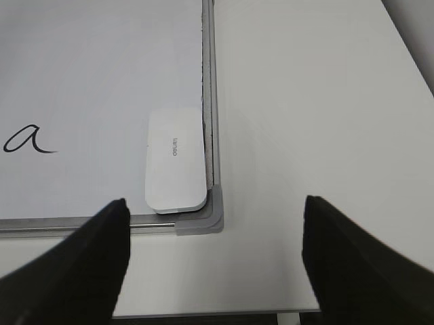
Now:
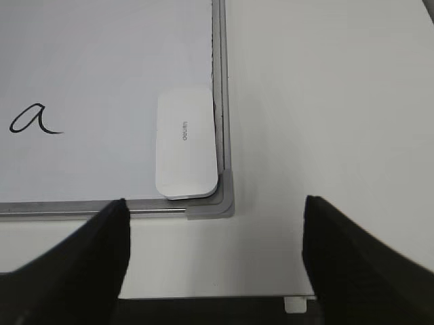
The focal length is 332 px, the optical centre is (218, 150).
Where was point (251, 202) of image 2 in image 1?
[240, 217]
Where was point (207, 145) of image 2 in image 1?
[197, 161]
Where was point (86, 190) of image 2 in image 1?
[75, 207]
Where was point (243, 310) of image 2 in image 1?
out of view
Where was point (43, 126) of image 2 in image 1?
[37, 145]
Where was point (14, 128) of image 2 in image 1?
[8, 148]
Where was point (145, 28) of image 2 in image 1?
[139, 57]
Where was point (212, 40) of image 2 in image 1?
[203, 67]
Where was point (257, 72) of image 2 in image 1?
[245, 95]
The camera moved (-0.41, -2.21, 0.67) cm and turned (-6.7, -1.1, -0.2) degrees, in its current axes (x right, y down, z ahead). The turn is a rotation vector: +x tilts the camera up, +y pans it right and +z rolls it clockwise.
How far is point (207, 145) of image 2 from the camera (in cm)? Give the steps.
Same point in image 1: (197, 161)
Lens distortion: small
Corrected for the turn = (197, 161) rotated by (6.7, 1.1, 0.2) degrees = (203, 122)
Disparity in y = 122 − 145 = -23 px
Pixels from centre = 122 − 150 = -28 px
Depth = (focal length × move down − pixels from centre × move ahead) ÷ disparity = (332 × (-2.21) − (-28) × 0.67) ÷ (-23) = (-733.72 − (-18.76)) ÷ (-23) = -714.96 ÷ (-23) = 31.1 cm
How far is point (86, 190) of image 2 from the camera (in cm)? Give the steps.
Same point in image 1: (75, 207)
Lens distortion: small
Corrected for the turn = (75, 207) rotated by (6.7, 1.1, 0.2) degrees = (84, 167)
Disparity in y = 167 − 190 = -23 px
Pixels from centre = 167 − 150 = 17 px
Depth = (focal length × move down − pixels from centre × move ahead) ÷ disparity = (332 × (-2.21) − 17 × 0.67) ÷ (-23) = (-733.72 − 11.39) ÷ (-23) = -745.11 ÷ (-23) = 32.4 cm
